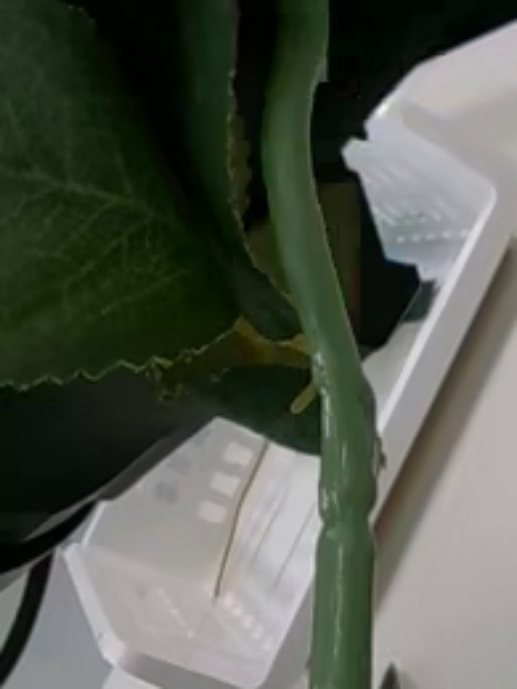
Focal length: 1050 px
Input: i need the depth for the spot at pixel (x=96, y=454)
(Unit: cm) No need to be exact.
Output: Around 17cm
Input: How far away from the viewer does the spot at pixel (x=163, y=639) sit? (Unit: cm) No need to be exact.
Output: Around 63cm
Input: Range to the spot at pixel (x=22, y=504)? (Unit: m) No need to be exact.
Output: Around 0.17m
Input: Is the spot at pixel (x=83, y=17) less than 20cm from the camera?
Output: Yes
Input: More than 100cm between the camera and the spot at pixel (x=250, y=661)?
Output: No
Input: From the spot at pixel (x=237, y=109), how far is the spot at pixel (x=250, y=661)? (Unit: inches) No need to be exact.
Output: Around 23in
